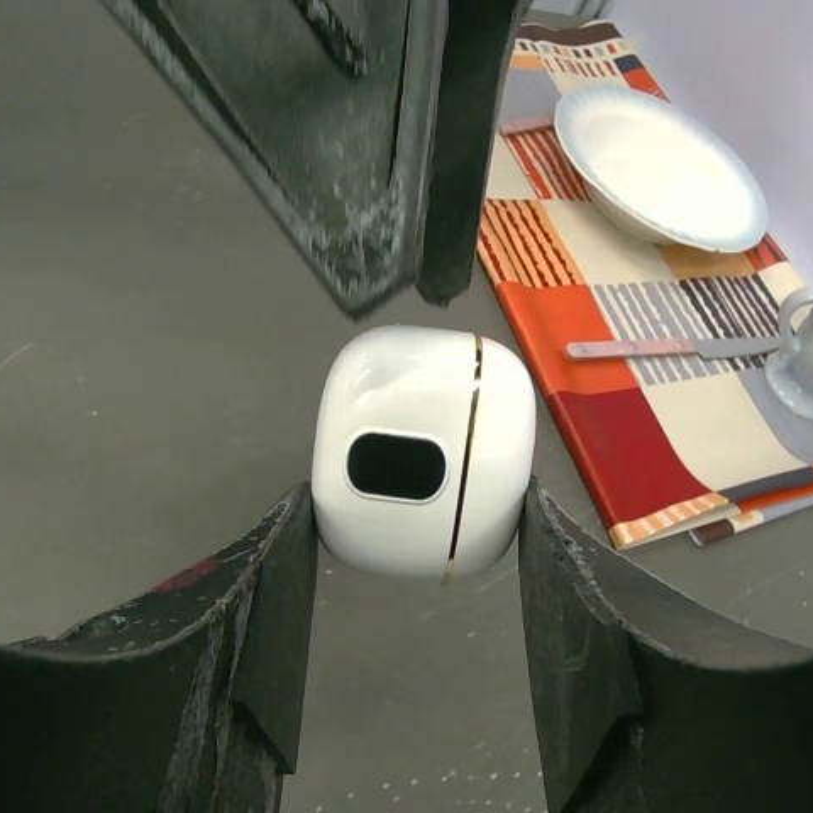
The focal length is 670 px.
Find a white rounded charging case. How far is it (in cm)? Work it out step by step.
Position in the image: (425, 447)
Endpoints: (410, 575), (436, 329)
Span in the image = sqrt((436 - 410)^2 + (575 - 329)^2) = 247 px
True span: about 5.1 cm
Depth = focal length * true span / span in the image = 670 * 5.1 / 247 = 13.8 cm
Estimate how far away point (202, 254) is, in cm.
40.5
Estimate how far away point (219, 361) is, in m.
0.370
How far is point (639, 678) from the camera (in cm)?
6.4
